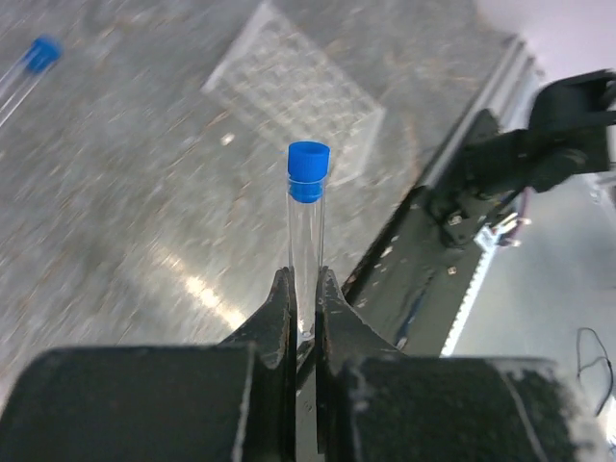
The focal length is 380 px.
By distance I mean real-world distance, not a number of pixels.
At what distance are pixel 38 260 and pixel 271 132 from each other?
18.2cm

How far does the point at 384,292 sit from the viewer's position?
343mm

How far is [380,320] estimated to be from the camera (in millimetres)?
335

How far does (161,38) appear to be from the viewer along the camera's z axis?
26.7cm

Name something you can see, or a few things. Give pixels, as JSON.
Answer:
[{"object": "clear blue-capped tube", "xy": [308, 217]}]

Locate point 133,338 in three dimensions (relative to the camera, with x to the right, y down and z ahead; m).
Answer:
(-0.109, 0.064, 0.227)

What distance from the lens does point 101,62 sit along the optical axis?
24.2 centimetres

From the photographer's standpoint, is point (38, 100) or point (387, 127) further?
point (387, 127)

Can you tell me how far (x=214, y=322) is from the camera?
0.255 metres

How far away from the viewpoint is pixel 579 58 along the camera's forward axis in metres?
0.572

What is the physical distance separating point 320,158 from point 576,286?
592mm

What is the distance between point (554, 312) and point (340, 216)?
0.371m

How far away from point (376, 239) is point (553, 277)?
1.063 feet

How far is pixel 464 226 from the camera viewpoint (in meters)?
0.409

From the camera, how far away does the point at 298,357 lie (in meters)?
0.069

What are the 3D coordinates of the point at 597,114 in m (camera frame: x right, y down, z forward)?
(0.234, -0.097, 0.307)

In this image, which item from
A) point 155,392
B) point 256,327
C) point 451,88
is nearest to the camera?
point 155,392

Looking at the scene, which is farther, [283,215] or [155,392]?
[283,215]
